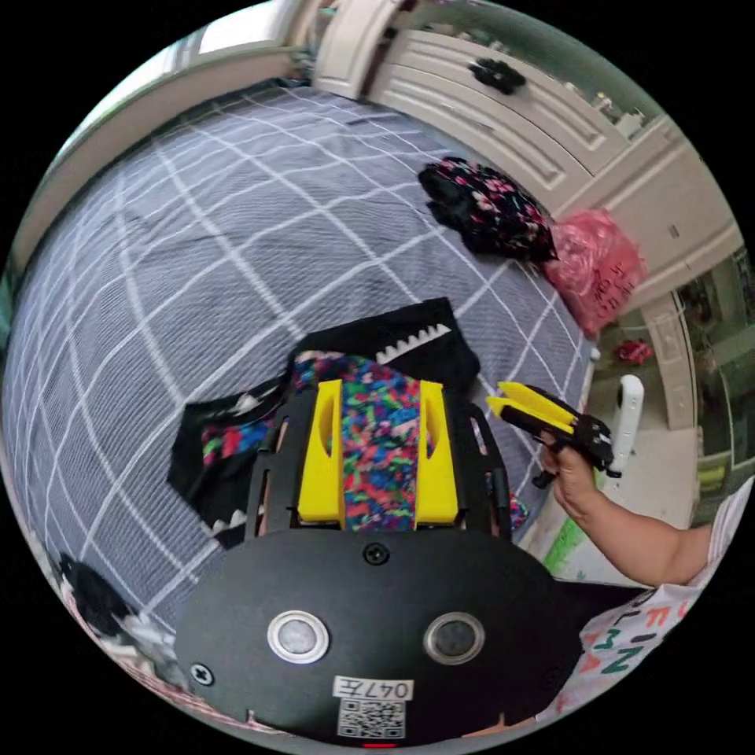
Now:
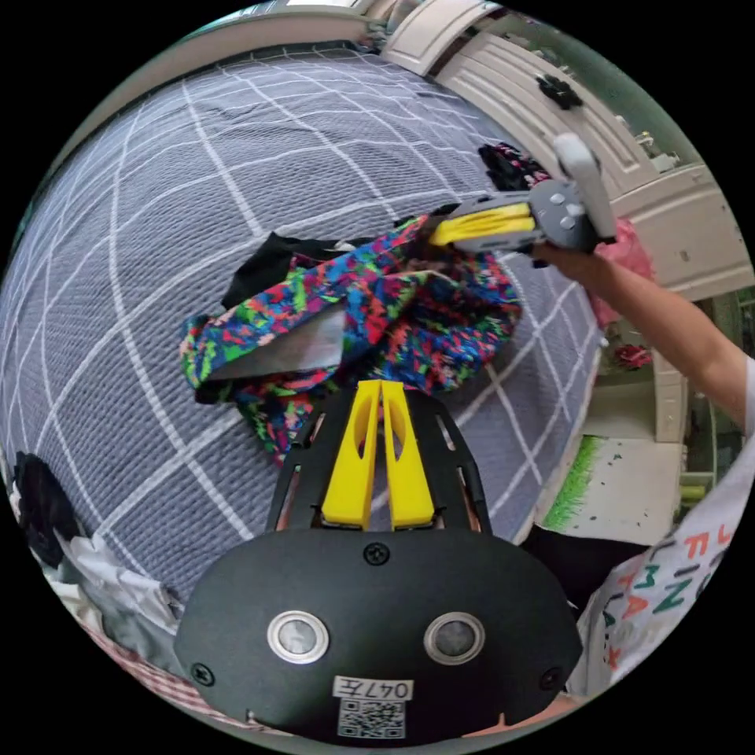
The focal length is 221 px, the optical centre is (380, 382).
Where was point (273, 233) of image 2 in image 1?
[188, 403]
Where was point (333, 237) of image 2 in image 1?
[237, 389]
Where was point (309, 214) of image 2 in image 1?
[216, 365]
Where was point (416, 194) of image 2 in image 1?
[326, 288]
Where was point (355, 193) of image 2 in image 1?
[256, 319]
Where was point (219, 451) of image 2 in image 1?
[205, 572]
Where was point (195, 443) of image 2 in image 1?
[189, 567]
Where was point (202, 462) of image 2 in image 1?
[197, 578]
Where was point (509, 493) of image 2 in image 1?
hidden
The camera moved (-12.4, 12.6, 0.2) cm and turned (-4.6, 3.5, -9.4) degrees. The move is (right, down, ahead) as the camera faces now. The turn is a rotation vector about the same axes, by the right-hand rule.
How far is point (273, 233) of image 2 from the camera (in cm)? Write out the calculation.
Same point in image 1: (188, 403)
Lens distortion: too large to triangulate
Depth: about 17.8 cm
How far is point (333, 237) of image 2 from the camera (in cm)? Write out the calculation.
Same point in image 1: (237, 389)
Lens distortion: too large to triangulate
Depth: about 21.7 cm
